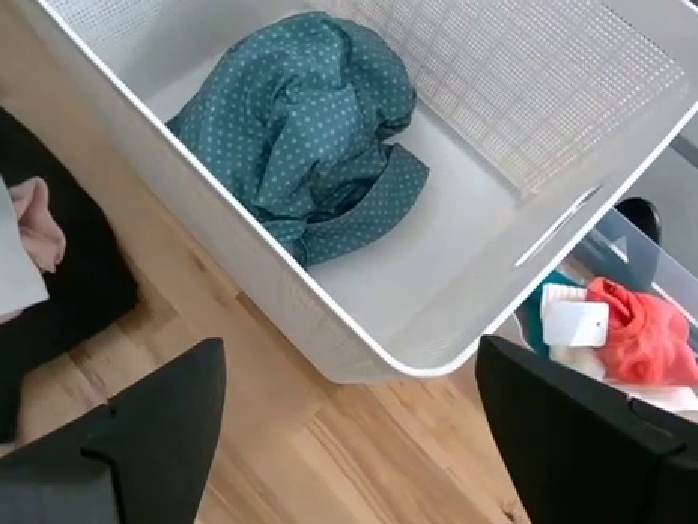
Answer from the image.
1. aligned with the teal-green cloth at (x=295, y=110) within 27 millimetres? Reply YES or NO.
NO
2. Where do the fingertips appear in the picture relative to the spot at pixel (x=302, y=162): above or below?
below
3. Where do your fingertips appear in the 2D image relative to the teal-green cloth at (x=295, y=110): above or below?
below
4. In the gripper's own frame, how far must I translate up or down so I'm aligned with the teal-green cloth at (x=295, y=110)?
0.040 metres up
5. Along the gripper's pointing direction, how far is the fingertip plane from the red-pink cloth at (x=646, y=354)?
approx. 0.230 metres
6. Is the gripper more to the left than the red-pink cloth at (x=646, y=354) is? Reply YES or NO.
YES
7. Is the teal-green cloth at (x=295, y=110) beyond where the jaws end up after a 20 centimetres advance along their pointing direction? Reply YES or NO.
YES
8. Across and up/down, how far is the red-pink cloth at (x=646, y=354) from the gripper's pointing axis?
0.244 metres right; 0.136 metres down
